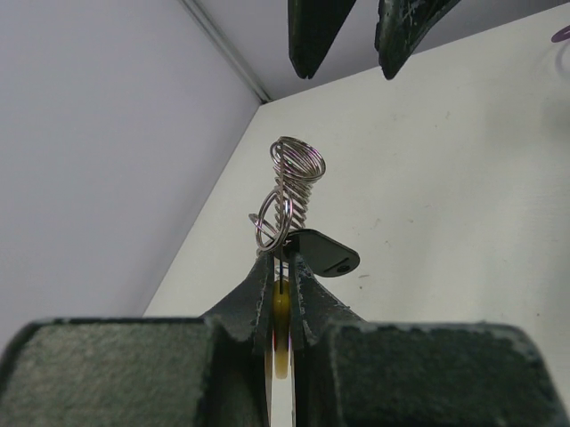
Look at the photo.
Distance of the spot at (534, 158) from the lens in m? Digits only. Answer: 0.417
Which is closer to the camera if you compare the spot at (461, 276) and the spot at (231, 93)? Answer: spot at (461, 276)
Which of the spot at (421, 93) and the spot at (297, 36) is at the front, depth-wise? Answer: spot at (297, 36)
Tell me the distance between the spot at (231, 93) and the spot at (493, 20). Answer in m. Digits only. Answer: 0.610
